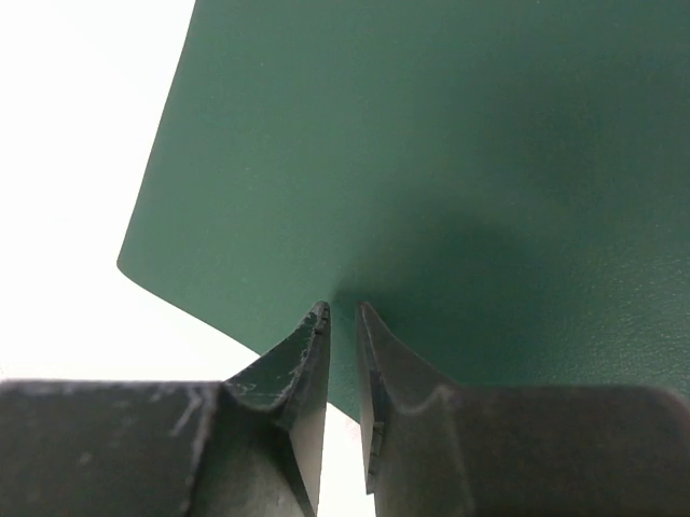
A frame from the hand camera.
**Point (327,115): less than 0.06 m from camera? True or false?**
False

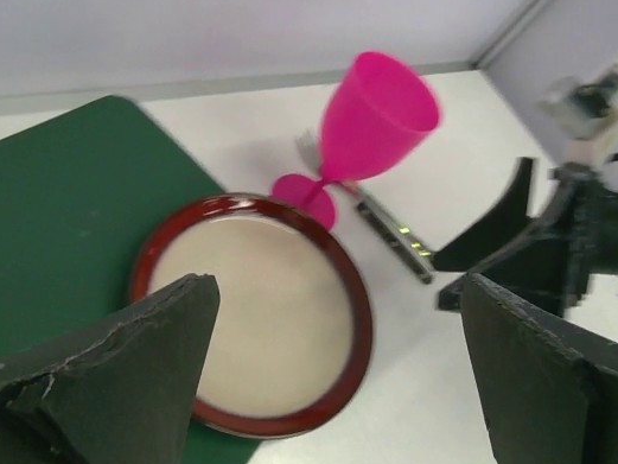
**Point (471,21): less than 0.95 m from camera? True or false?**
True

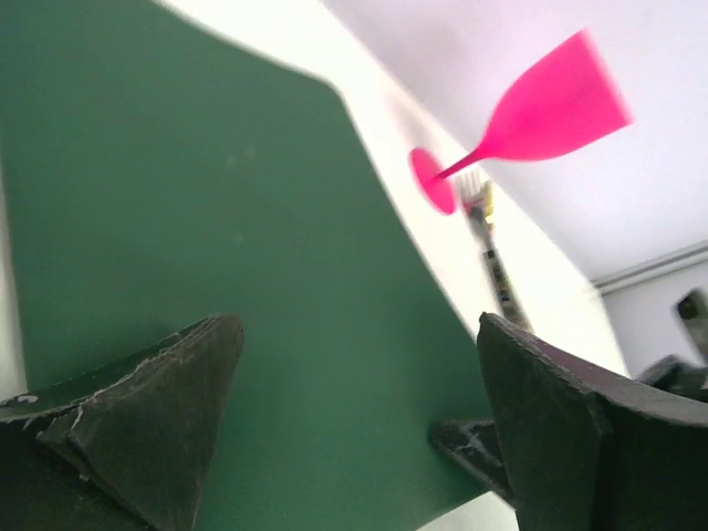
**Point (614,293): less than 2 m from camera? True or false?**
True

